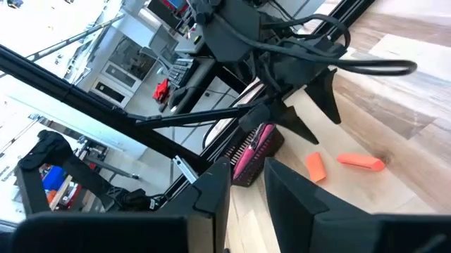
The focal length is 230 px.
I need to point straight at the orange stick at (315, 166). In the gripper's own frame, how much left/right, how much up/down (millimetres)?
right 136 millimetres, down 136 millimetres

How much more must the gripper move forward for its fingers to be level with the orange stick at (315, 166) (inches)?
9.2 inches

